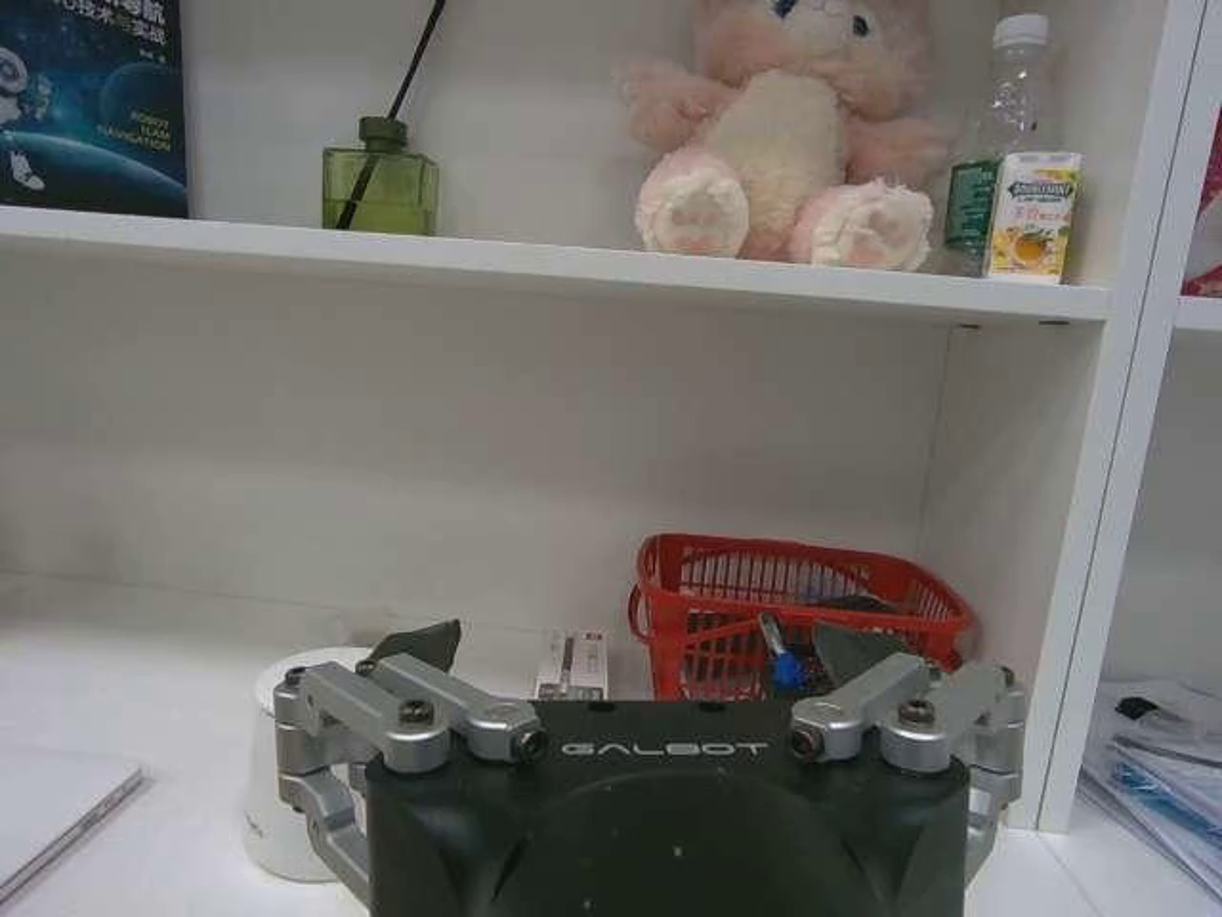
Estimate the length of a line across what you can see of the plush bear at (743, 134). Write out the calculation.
Physical span: about 22.4 cm
Edges: (634, 134), (940, 134)
Span in the image = 940 - 634 = 306 px
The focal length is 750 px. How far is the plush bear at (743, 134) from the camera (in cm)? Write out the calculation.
Depth = focal length * physical span / span in the image = 750 * 22.4 / 306 = 54.9 cm
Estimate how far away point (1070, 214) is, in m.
0.45
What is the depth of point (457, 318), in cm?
69.5
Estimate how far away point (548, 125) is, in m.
0.66
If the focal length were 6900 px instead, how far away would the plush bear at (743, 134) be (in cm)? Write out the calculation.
Depth = focal length * physical span / span in the image = 6900 * 22.4 / 306 = 505.1 cm
